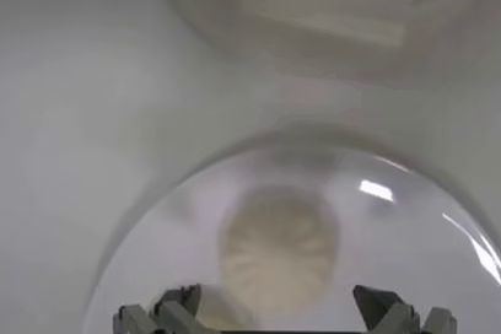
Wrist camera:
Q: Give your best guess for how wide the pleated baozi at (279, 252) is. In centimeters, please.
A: It's about 9 cm across.
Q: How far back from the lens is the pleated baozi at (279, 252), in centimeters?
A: 30 cm or so.
